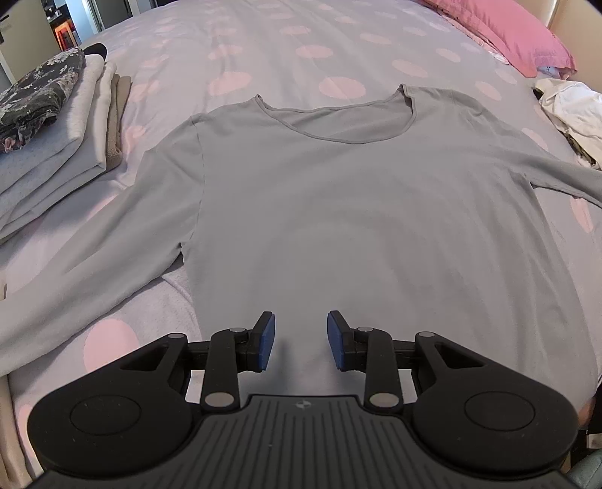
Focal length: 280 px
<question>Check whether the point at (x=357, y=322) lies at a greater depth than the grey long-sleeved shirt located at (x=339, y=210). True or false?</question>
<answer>false</answer>
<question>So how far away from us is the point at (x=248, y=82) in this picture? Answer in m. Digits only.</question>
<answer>0.39</answer>
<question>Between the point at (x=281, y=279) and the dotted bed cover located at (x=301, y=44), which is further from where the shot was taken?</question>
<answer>dotted bed cover located at (x=301, y=44)</answer>
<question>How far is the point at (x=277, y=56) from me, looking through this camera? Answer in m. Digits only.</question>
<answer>0.44</answer>
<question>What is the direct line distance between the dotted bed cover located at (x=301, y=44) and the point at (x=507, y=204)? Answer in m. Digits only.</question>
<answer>0.49</answer>
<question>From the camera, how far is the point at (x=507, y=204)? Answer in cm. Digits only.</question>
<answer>28</answer>
